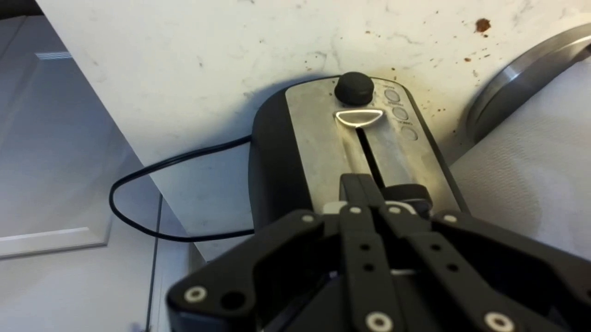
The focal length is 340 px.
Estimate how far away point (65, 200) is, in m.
0.64
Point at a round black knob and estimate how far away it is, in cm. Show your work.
Location: (353, 89)
Edges: (336, 86), (373, 91)
Size in the image = √((373 − 336)² + (91 − 86)²) = 37 px
True size ≈ 2.8 cm
Depth = focal length × true size ÷ size in the image = 340 × 2.8 ÷ 37 = 25.7 cm
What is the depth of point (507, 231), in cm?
11.4
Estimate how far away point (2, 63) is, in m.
0.89
